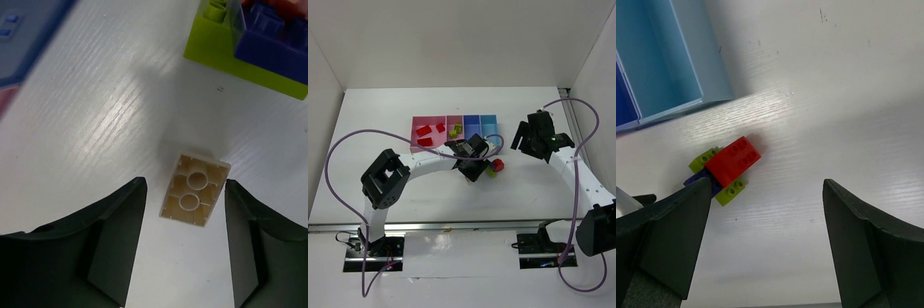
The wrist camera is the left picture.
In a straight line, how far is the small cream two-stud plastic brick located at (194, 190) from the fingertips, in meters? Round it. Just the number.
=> 0.01
